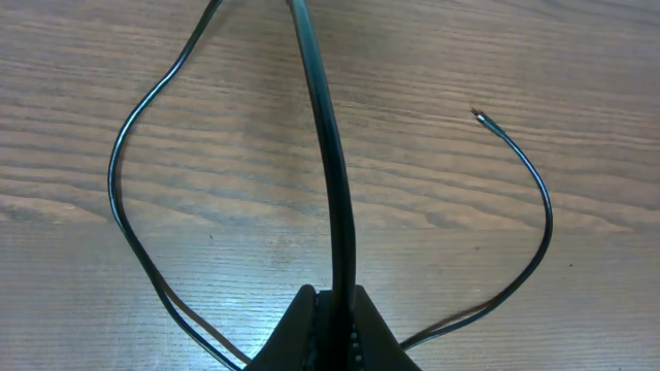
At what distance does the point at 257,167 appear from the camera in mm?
254

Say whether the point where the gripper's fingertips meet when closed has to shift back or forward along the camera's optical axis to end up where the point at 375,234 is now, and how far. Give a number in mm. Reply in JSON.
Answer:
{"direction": "forward", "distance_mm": 175}

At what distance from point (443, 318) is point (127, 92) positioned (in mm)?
304

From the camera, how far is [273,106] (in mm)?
256

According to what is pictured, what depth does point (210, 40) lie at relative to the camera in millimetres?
248

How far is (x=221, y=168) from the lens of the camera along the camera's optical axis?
0.819ft

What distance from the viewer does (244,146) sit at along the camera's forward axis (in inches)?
9.95

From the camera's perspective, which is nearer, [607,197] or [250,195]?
[250,195]

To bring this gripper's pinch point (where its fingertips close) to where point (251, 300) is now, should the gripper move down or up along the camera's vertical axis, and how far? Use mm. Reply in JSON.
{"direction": "down", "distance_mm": 53}

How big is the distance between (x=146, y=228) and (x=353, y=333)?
0.713ft

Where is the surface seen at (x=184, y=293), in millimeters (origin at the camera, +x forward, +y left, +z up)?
(246, 109, -79)

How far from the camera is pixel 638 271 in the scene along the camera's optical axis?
31.5 cm

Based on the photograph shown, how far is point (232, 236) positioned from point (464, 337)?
0.212 m

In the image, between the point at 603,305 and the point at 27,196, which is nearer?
the point at 27,196

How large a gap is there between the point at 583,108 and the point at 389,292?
0.244 metres

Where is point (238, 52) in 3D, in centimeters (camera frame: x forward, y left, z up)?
(25.2, 7.1, 10.1)

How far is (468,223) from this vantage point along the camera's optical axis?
11.21 inches

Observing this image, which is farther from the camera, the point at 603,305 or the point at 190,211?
the point at 603,305

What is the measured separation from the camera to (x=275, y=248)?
0.843ft

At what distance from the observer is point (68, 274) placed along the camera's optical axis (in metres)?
0.232

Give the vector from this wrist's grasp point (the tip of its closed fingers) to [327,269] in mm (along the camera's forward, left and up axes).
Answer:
(169, 3, -32)

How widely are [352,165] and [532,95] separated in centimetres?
17.7

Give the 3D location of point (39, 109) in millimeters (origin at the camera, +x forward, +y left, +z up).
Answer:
(229, 202, 53)

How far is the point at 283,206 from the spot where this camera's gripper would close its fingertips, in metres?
0.168

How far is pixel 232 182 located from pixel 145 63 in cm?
10.6
